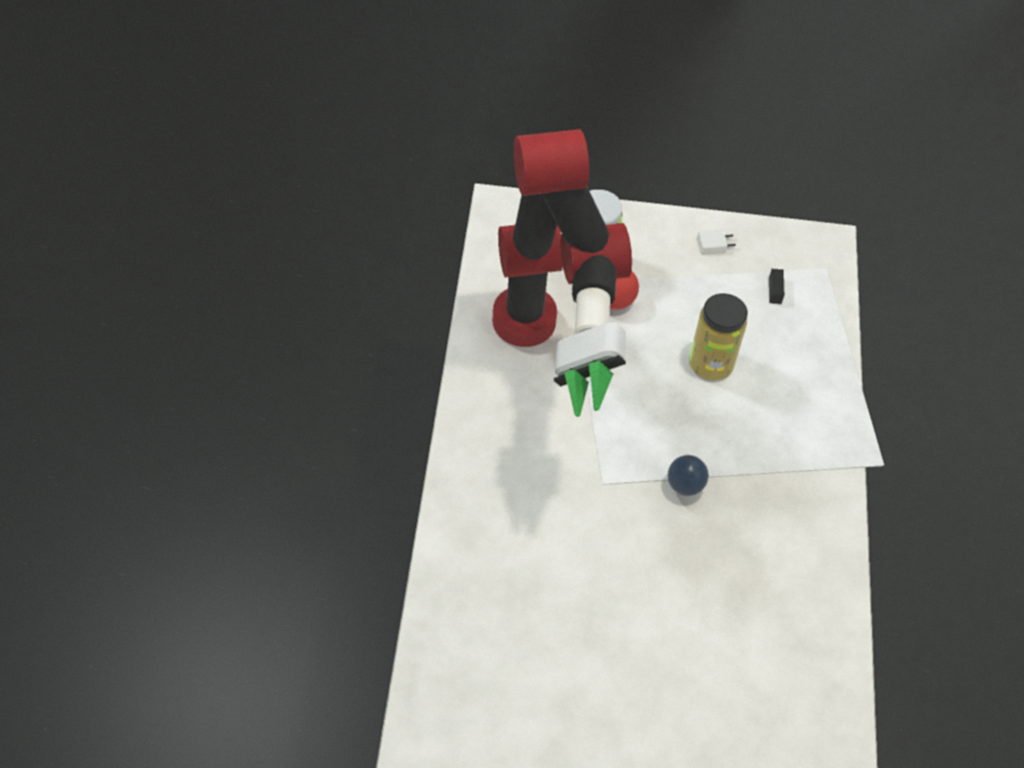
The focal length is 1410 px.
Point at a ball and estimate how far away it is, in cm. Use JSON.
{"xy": [688, 475], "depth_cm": 190.5}
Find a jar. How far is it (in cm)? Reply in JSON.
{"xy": [718, 336], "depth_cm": 196.8}
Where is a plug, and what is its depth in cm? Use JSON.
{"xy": [713, 241], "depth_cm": 219.2}
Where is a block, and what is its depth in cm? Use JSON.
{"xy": [776, 286], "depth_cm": 213.6}
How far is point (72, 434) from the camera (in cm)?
272.3
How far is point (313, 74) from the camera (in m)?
3.312
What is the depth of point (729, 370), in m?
2.046
